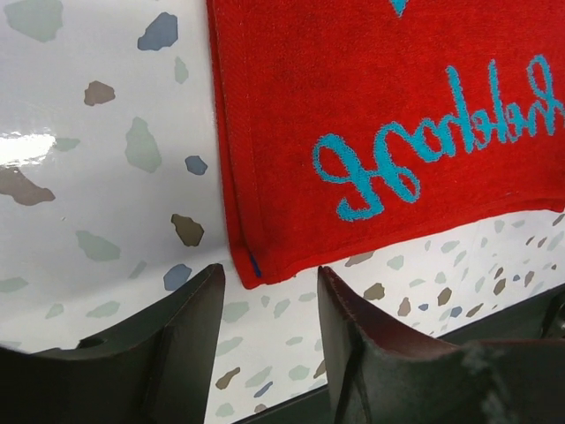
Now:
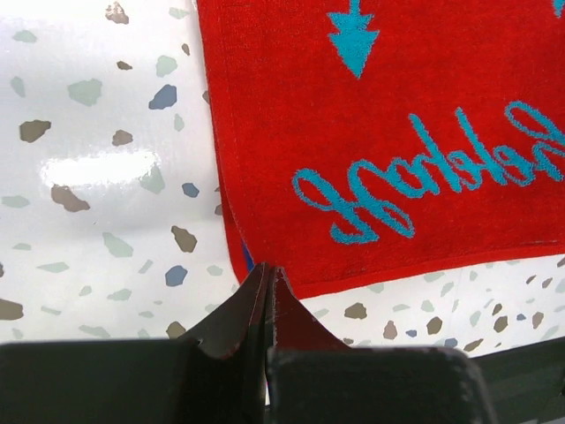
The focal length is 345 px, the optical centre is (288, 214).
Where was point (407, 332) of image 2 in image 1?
[419, 307]
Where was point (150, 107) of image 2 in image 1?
[140, 47]
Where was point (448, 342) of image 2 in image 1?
[454, 311]
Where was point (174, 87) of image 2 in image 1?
[174, 17]
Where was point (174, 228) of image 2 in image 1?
[175, 217]
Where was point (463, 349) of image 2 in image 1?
[465, 315]
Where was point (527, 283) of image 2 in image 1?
[526, 244]
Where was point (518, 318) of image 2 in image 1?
[514, 279]
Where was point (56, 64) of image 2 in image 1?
out of view
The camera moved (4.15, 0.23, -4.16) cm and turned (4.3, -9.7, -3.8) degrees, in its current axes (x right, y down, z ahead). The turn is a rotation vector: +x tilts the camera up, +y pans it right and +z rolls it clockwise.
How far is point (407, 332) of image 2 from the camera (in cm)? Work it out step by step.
In image 1: (419, 307)
Lens distortion: small
Corrected for the turn = (419, 307) rotated by (-4.3, 9.7, 3.8) degrees = (487, 356)
Disparity in x = 487 - 407 = 80 px
Pixels from centre = 487 - 288 = 199 px
Depth = (focal length × move right - pixels from centre × move ahead) / disparity = (345 × 4.15 - 199 × (-4.16)) / 80 = (1431.75 - (-827.84)) / 80 = 2259.59 / 80 = 28.2 cm
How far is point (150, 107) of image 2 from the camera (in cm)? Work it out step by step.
In image 1: (140, 47)
Lens distortion: small
Corrected for the turn = (140, 47) rotated by (-4.3, 9.7, 3.8) degrees = (218, 79)
Disparity in x = 218 - 150 = 68 px
Pixels from centre = 218 - 288 = -70 px
Depth = (focal length × move right - pixels from centre × move ahead) / disparity = (345 × 4.15 - (-70) × (-4.16)) / 68 = (1431.75 - 291.2) / 68 = 1140.55 / 68 = 16.8 cm
